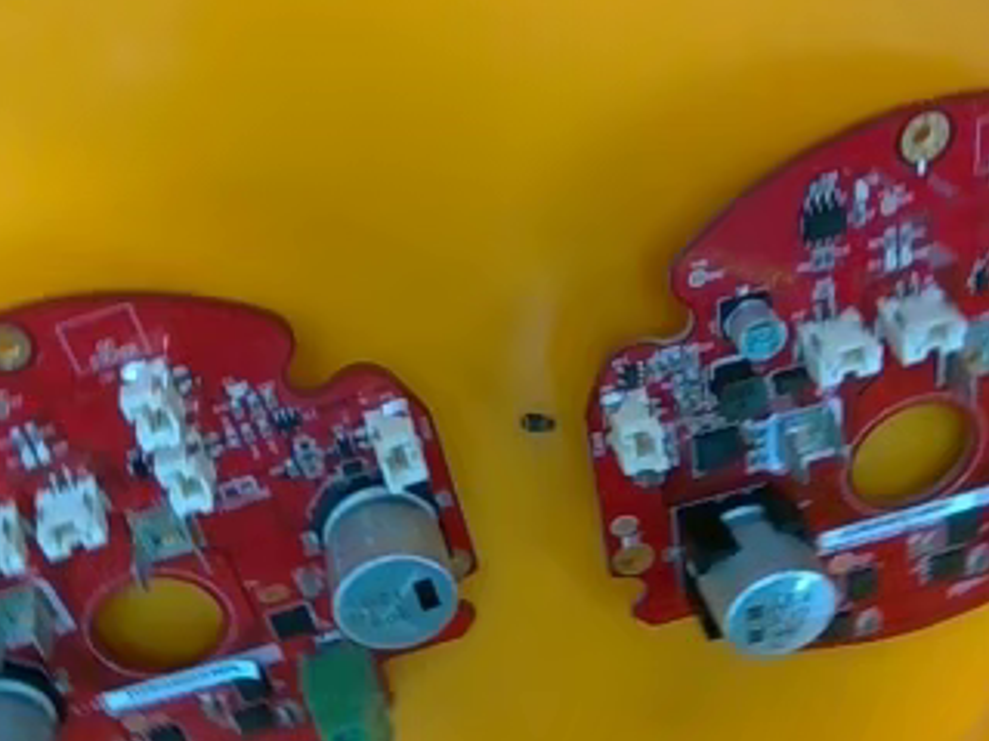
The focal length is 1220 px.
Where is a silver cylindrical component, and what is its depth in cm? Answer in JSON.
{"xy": [387, 569], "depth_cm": 15.3}
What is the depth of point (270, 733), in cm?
18.8
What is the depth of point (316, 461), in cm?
16.3
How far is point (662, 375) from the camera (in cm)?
15.9
